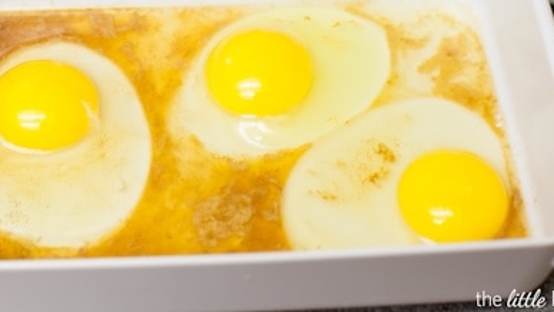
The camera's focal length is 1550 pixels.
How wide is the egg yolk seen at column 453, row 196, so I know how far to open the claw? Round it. 4 centimeters
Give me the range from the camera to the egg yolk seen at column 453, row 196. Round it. 55 centimeters
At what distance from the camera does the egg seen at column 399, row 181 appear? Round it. 56 centimeters
